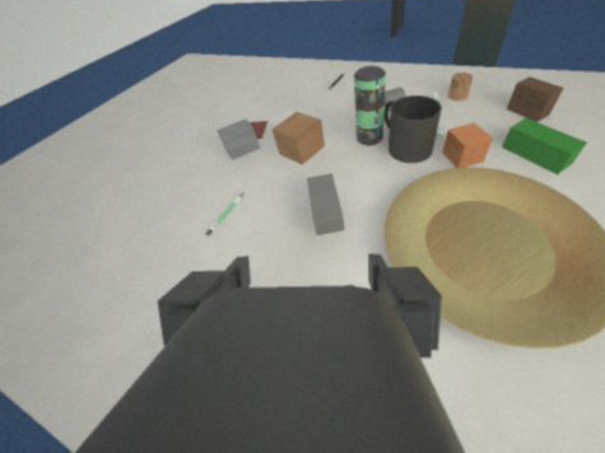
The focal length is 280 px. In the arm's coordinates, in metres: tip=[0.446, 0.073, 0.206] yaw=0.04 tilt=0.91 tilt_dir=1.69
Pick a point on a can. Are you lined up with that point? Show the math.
Can: pixel (370, 104)
Where the gripper would land, going straight down: (340, 363)
Offset right in the image ~ 0.076 m
Offset up in the image ~ 0.374 m
Image right, in the arm's axes = (cos(yaw), sin(yaw)) = (cos(0.04), sin(0.04)) = (0.999, 0.040)
Image up, in the arm's axes = (-sin(yaw), cos(yaw)) = (-0.040, 0.999)
Move = offset right * image right + offset up * image up = 0.076 * (0.999, 0.040) + 0.374 * (-0.040, 0.999) = (0.061, 0.377) m
Target = tip + move = (0.446, 0.073) + (0.061, 0.377) = (0.507, 0.450) m
Length of the move = sqrt(0.061**2 + 0.377**2) = 0.382 m
Lined up (within 0.02 m)? 0.382 >= 0.02, so no
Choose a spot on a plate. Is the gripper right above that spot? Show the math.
Plate: pixel (507, 256)
Where the gripper would land, going straight down: (340, 363)
Offset right in the image ~ 0.221 m
Offset up in the image ~ 0.112 m
Image right, in the arm's axes = (cos(yaw), sin(yaw)) = (cos(0.04), sin(0.04)) = (0.999, 0.040)
Image up, in the arm's axes = (-sin(yaw), cos(yaw)) = (-0.040, 0.999)
Move = offset right * image right + offset up * image up = 0.221 * (0.999, 0.040) + 0.112 * (-0.040, 0.999) = (0.216, 0.121) m
Target = tip + move = (0.446, 0.073) + (0.216, 0.121) = (0.662, 0.194) m
Length of the move = sqrt(0.216**2 + 0.121**2) = 0.248 m
Lined up (within 0.02 m)? 0.248 >= 0.02, so no
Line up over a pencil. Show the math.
Pencil: pixel (224, 214)
Where the gripper would land, going straight down: (340, 363)
Offset right in the image ~ -0.180 m
Offset up in the image ~ 0.226 m
Image right, in the arm's axes = (cos(yaw), sin(yaw)) = (cos(0.04), sin(0.04)) = (0.999, 0.040)
Image up, in the arm's axes = (-sin(yaw), cos(yaw)) = (-0.040, 0.999)
Move = offset right * image right + offset up * image up = -0.180 * (0.999, 0.040) + 0.226 * (-0.040, 0.999) = (-0.189, 0.219) m
Target = tip + move = (0.446, 0.073) + (-0.189, 0.219) = (0.257, 0.292) m
Length of the move = sqrt((-0.189)**2 + 0.219**2) = 0.289 m
Lined up before moving (within 0.02 m)? 0.289 >= 0.02, so no
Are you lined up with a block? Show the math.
Block: pixel (325, 204)
Where the gripper would land, going straight down: (340, 363)
Offset right in the image ~ -0.010 m
Offset up in the image ~ 0.204 m
Image right, in the arm's axes = (cos(yaw), sin(yaw)) = (cos(0.04), sin(0.04)) = (0.999, 0.040)
Image up, in the arm's axes = (-sin(yaw), cos(yaw)) = (-0.040, 0.999)
Move = offset right * image right + offset up * image up = -0.010 * (0.999, 0.040) + 0.204 * (-0.040, 0.999) = (-0.018, 0.203) m
Target = tip + move = (0.446, 0.073) + (-0.018, 0.203) = (0.428, 0.276) m
Length of the move = sqrt((-0.018)**2 + 0.203**2) = 0.204 m
Lined up (within 0.02 m)? 0.204 >= 0.02, so no
